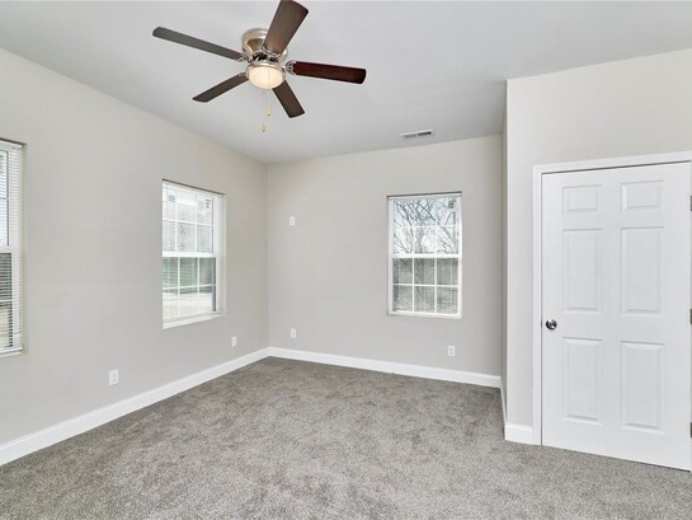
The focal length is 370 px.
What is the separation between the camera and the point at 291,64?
1998 mm

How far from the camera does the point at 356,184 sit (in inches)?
183

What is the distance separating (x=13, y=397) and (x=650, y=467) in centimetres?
420

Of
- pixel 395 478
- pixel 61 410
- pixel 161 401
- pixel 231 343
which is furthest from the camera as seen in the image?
pixel 231 343

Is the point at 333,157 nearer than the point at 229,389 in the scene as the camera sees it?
No

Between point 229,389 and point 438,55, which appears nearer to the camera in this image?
point 438,55

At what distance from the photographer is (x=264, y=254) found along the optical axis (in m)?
5.08

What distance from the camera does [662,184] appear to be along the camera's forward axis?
2445mm

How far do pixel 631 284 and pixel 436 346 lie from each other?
2.12 meters

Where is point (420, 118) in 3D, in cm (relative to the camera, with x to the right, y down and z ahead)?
(71, -134, 352)

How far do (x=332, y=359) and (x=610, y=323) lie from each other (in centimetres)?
307

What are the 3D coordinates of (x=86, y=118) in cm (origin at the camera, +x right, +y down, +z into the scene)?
(-204, -111, 289)

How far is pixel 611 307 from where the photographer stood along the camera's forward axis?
8.41 feet

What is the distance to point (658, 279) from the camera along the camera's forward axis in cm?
246

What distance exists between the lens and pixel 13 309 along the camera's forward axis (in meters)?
2.51

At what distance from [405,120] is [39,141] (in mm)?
2938

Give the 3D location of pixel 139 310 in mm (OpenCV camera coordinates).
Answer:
(-1863, 456, 3310)

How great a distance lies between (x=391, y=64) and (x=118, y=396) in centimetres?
340

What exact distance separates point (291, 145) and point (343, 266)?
1.59 meters

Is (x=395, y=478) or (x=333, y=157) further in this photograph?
(x=333, y=157)

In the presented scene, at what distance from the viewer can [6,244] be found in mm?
2480

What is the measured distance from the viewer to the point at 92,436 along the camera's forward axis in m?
2.76

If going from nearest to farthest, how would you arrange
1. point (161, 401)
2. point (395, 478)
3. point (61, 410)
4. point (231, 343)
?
point (395, 478), point (61, 410), point (161, 401), point (231, 343)
